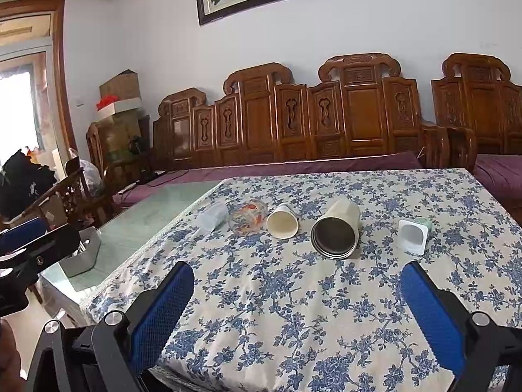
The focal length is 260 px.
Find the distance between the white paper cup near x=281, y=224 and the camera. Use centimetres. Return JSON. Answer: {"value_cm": 58}
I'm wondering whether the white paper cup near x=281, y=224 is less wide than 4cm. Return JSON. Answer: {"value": false}
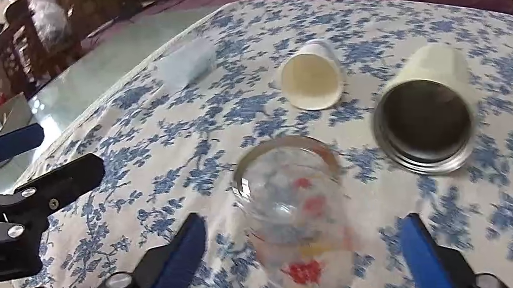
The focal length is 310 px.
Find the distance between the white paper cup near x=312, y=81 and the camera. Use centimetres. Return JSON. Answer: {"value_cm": 35}
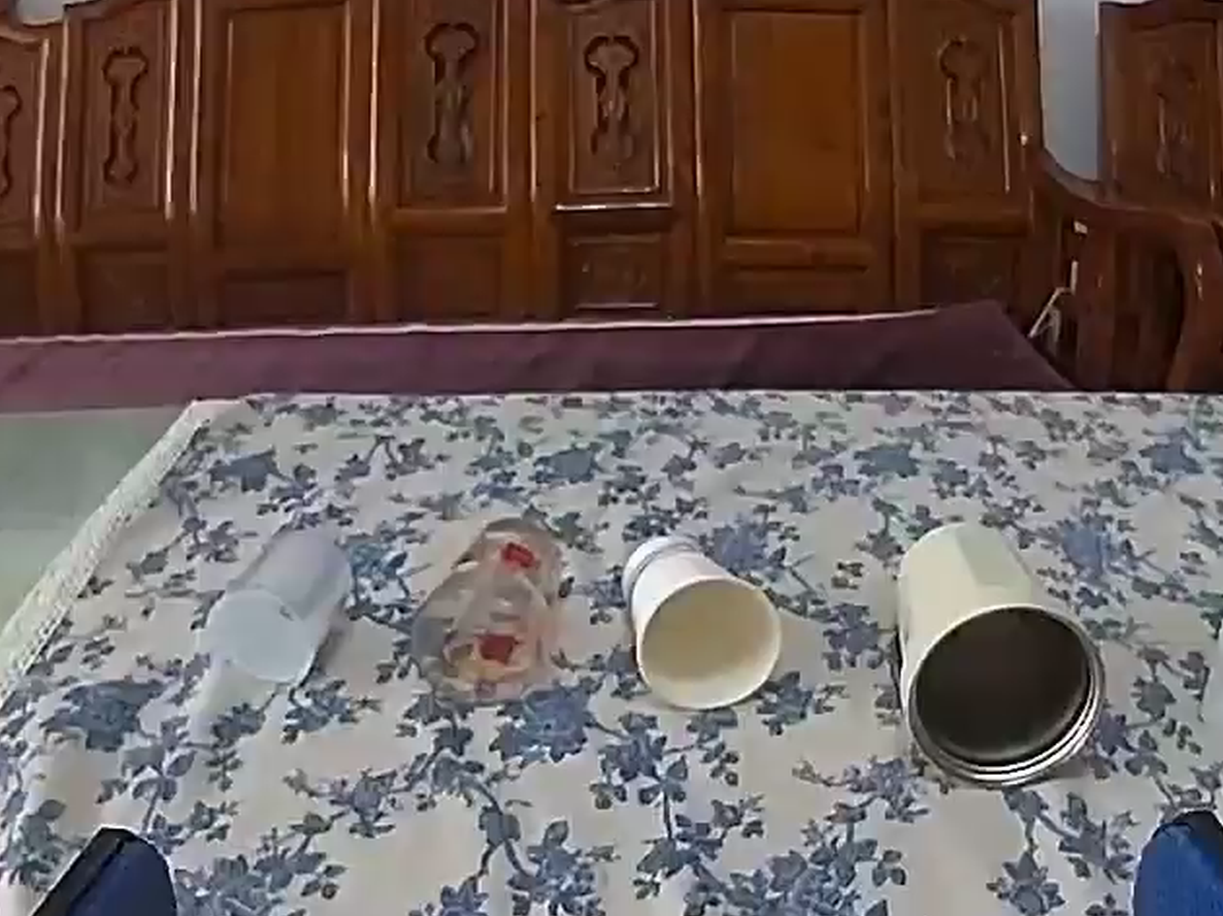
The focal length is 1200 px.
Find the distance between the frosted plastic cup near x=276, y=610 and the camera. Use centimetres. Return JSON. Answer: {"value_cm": 59}
